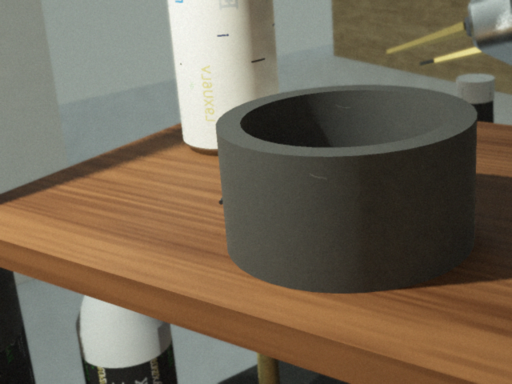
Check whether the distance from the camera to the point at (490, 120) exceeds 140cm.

No

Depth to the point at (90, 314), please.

Depth: 50.7cm.

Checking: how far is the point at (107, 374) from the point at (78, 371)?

Best guess: 178.6cm.

